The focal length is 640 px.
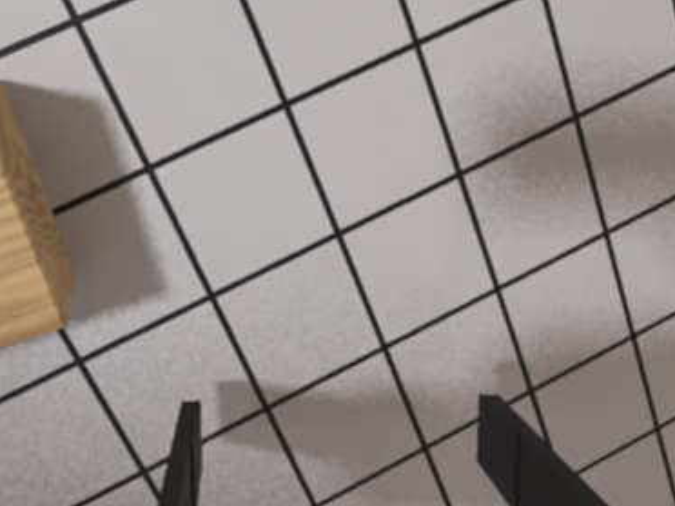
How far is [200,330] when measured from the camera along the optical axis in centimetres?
15.8

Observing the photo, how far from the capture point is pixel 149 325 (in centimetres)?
15.3

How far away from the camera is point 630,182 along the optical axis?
18.7cm

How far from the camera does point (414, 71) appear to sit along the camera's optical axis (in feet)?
0.515

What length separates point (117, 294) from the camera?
5.83 inches

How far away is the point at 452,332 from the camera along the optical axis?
0.597 ft

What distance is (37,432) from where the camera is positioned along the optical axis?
0.151 m

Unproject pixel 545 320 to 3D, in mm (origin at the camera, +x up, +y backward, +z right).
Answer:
(-18, -191, 57)

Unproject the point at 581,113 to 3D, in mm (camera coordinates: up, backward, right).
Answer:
(37, -176, 63)

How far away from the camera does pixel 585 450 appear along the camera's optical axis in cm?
21.0

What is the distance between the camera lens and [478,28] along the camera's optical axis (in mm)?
159

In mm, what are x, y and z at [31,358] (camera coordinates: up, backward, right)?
(-25, -146, -72)
